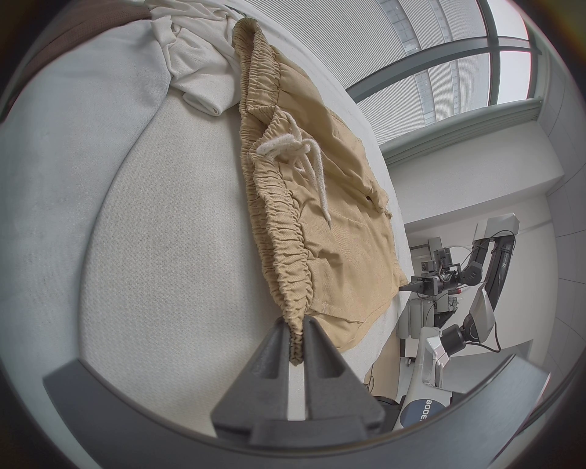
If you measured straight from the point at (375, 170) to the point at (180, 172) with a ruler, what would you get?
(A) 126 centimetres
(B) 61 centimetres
B
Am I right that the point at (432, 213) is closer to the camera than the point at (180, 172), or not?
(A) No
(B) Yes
A
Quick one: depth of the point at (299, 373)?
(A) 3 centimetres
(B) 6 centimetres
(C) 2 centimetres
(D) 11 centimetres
D
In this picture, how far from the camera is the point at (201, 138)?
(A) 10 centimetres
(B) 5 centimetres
A
